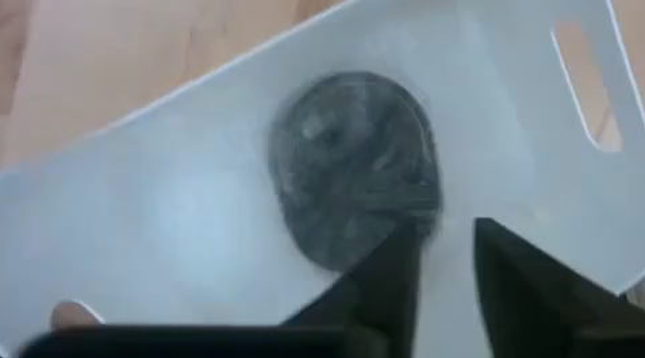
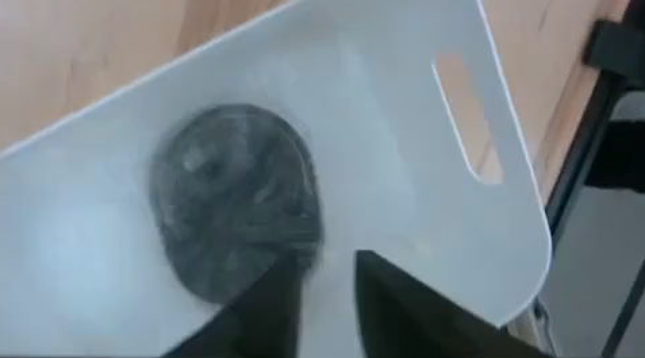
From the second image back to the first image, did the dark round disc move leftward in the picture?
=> no
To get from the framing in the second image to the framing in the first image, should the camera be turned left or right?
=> left
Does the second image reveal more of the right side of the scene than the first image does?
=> yes
